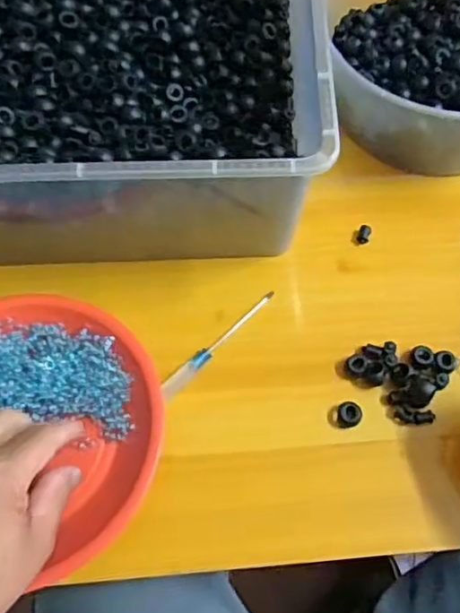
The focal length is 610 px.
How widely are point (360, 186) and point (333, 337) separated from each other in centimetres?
13.0

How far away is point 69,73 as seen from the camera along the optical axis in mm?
489

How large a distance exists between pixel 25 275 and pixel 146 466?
0.189 meters

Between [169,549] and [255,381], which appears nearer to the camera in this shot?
[169,549]

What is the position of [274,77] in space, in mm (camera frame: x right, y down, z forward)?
(37, -187, 496)

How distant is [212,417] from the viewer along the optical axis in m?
0.427

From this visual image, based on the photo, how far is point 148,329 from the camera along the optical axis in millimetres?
465

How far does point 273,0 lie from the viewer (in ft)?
1.671

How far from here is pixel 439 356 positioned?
43.2 cm

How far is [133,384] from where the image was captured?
1.423 feet

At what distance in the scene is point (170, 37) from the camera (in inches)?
19.72

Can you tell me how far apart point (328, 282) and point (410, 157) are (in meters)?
0.123

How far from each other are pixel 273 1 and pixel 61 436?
1.260 ft

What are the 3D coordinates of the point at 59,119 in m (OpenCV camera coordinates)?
(-0.124, -0.138, 0.466)

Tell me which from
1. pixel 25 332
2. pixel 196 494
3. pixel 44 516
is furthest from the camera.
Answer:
pixel 25 332

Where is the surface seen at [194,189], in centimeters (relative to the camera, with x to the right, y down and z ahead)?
(-2.3, -7.9, 41.4)

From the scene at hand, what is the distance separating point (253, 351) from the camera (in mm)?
451

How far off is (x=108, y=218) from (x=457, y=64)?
0.963 feet

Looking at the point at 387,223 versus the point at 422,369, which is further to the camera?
the point at 387,223

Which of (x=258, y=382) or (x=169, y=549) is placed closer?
(x=169, y=549)

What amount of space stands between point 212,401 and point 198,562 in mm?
105

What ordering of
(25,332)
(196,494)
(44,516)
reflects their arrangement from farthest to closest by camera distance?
1. (25,332)
2. (196,494)
3. (44,516)

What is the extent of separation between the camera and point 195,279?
483mm
